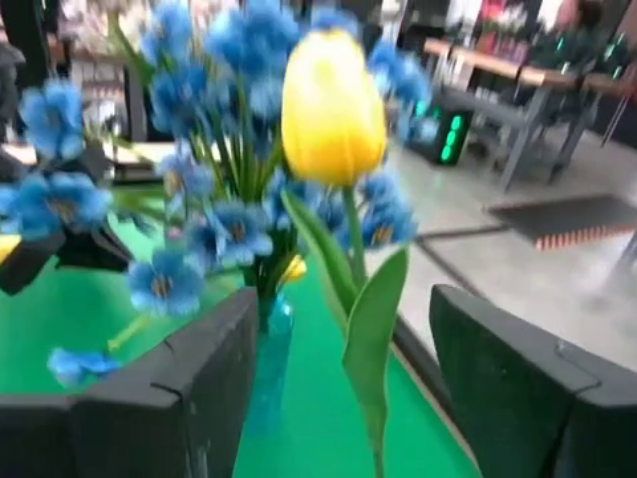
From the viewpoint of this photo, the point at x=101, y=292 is 49 centimetres away.
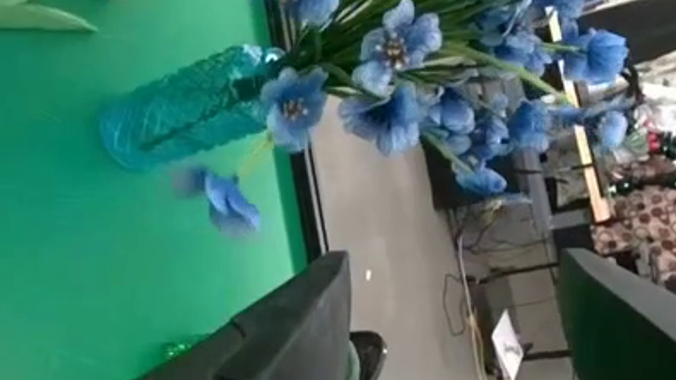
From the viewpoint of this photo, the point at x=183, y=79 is 36 centimetres away.
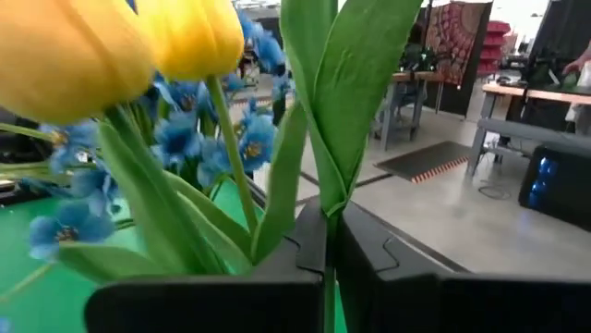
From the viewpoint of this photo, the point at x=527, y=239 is 188 centimetres away.
